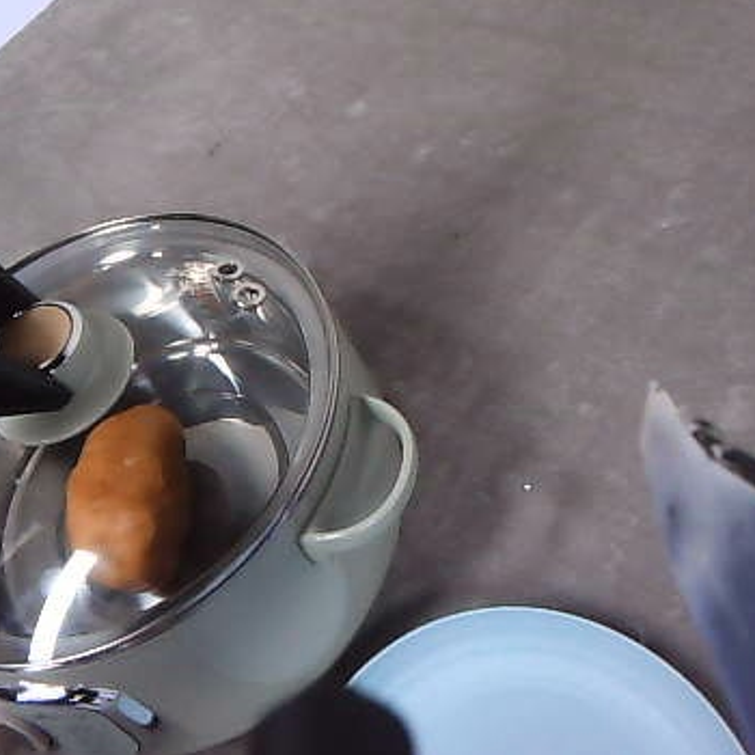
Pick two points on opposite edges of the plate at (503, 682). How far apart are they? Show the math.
Real size ≈ 14.8 cm
Opposite edges: (352, 687), (691, 687)
Apparent size = 691 - 352 = 339 px
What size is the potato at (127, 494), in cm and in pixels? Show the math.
Real size ≈ 8.6 cm
Opposite edges: (127, 410), (127, 589)
Apparent size = 589 - 410 = 179 px
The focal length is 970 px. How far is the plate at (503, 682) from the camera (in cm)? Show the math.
Depth = focal length · real size / apparent size = 970 · 14.8 / 339 = 42.3 cm
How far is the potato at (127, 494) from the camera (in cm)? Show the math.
Depth = focal length · real size / apparent size = 970 · 8.6 / 179 = 46.6 cm
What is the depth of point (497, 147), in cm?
68.5
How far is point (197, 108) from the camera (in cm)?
82.0
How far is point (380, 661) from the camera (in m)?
0.453
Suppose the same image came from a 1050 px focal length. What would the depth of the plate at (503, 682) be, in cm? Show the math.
Depth = focal length · real size / apparent size = 1050 · 14.8 / 339 = 45.8 cm
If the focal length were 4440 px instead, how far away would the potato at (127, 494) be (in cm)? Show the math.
Depth = focal length · real size / apparent size = 4440 · 8.6 / 179 = 213.3 cm
